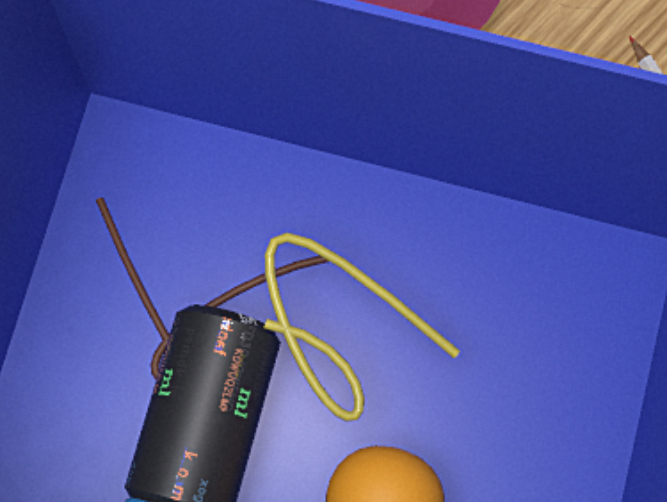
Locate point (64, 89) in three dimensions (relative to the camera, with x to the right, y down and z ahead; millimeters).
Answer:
(-165, -99, 779)

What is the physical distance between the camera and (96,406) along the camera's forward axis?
2.585ft

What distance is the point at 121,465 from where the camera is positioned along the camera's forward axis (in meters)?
0.779

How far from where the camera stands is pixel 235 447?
2.395 feet

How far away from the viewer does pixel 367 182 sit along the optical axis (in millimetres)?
829

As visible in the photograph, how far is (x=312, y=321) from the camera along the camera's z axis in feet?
2.640

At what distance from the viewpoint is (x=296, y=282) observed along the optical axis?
2.661ft

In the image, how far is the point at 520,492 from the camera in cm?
78.1

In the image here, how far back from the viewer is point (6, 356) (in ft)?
2.607

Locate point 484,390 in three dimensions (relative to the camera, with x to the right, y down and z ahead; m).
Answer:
(0.094, 0.087, 0.796)

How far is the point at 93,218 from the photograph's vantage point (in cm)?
81.9

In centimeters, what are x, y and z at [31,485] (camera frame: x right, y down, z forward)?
(-18.6, 14.4, 77.4)
